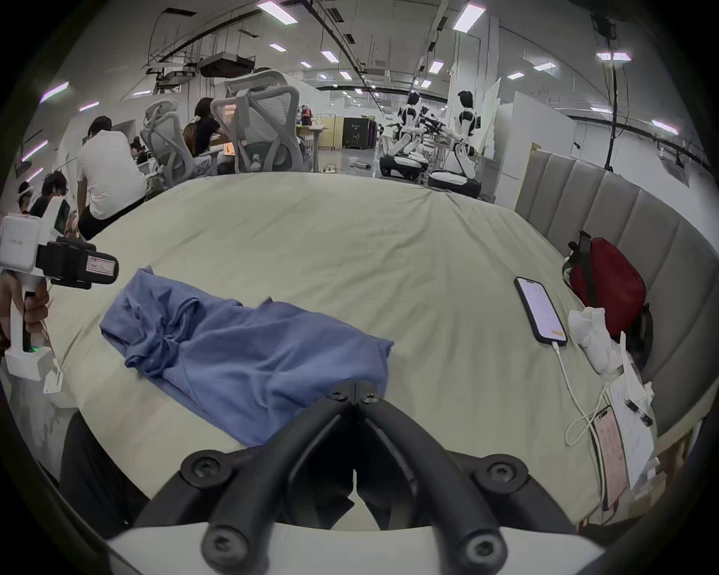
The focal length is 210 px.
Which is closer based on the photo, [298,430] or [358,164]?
[298,430]

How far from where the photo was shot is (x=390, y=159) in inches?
119.09

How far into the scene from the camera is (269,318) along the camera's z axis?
0.661 feet

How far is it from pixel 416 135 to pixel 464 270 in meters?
3.55

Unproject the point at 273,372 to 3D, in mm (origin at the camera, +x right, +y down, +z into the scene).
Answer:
(-69, 69, 155)

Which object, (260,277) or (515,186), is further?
(515,186)

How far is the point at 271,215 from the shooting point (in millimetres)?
494

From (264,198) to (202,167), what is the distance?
1247mm

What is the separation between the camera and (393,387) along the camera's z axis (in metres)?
0.20

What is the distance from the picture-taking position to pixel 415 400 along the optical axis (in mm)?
186

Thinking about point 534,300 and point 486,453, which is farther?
point 534,300

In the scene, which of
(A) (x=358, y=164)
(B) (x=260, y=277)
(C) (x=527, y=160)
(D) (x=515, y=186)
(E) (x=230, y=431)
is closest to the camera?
(E) (x=230, y=431)

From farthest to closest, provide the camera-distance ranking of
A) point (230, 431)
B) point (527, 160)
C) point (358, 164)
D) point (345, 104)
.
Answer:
point (345, 104) → point (358, 164) → point (527, 160) → point (230, 431)

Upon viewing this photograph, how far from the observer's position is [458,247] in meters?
0.44

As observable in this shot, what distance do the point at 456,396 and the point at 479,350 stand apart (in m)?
0.08

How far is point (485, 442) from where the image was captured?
0.15 m

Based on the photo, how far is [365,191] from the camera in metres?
0.71

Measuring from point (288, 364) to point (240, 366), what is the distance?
49mm

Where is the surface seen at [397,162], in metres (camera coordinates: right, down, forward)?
(0.605, -2.006, 2.996)

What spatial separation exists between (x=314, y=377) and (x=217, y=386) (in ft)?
0.31

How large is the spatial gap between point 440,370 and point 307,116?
207.1 cm

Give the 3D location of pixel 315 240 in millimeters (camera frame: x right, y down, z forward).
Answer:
(-86, -94, 406)

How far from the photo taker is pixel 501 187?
222.7 cm
